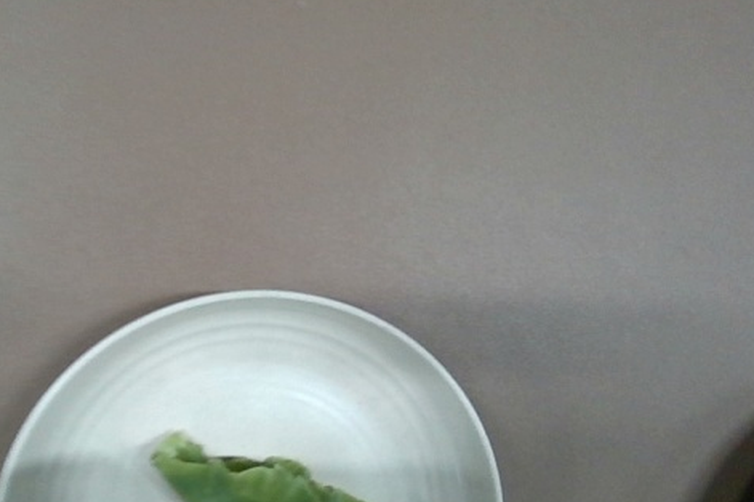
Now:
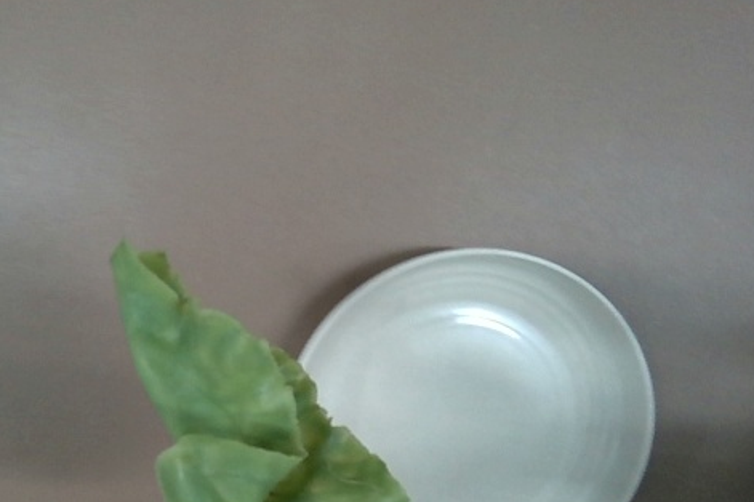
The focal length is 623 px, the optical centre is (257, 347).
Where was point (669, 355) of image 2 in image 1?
[518, 415]
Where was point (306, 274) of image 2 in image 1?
[26, 340]
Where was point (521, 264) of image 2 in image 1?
[309, 310]
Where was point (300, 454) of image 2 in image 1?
moved
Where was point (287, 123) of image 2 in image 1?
out of view
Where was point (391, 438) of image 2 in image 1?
out of view
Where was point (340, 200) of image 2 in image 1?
[64, 236]
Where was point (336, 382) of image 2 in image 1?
[78, 490]
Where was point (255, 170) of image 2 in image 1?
out of view
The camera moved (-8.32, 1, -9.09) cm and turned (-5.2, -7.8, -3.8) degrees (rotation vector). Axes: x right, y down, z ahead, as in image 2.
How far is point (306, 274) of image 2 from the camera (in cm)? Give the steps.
Match in image 1: (26, 340)
Lens distortion: small
Corrected for the turn = (26, 340) rotated by (5.2, 7.8, 3.8) degrees = (120, 273)
Disparity in x = 120 − 306 = -186 px
Pixels from centre = 120 − 257 = -137 px
Depth = (focal length × move right − pixels from centre × move ahead) ÷ disparity = (623 × (-8.32) − (-137) × (-9.09)) ÷ (-186) = (-5183.36 − 1245.33) ÷ (-186) = -6428.69 ÷ (-186) = 34.6 cm
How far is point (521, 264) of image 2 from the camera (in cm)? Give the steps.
Match in image 1: (309, 310)
Lens distortion: small
Corrected for the turn = (309, 310) rotated by (5.2, 7.8, 3.8) degrees = (401, 258)
Disparity in x = 401 − 521 = -120 px
Pixels from centre = 401 − 257 = 144 px
Depth = (focal length × move right − pixels from centre × move ahead) ÷ disparity = (623 × (-8.32) − 144 × (-9.09)) ÷ (-120) = (-5183.36 − (-1308.96)) ÷ (-120) = -3874.4 ÷ (-120) = 32.3 cm
